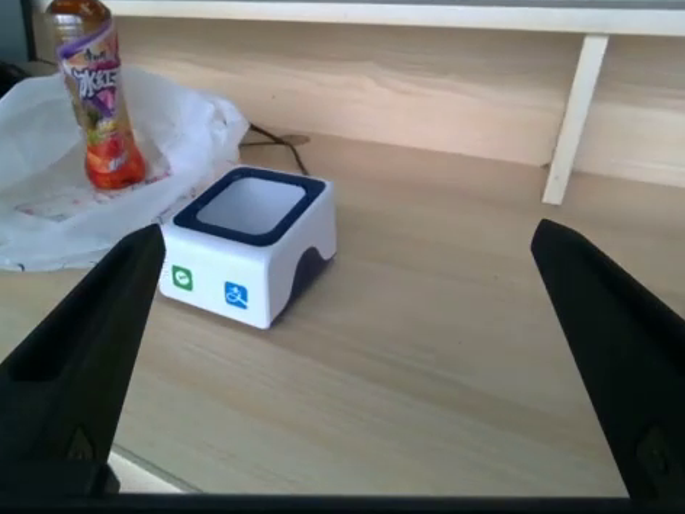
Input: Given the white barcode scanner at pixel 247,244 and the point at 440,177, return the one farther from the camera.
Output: point at 440,177
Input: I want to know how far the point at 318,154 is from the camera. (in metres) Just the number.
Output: 0.627
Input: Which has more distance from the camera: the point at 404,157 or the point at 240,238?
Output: point at 404,157
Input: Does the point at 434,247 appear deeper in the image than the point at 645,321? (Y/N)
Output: Y.
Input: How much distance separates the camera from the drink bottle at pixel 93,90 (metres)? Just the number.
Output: 0.480
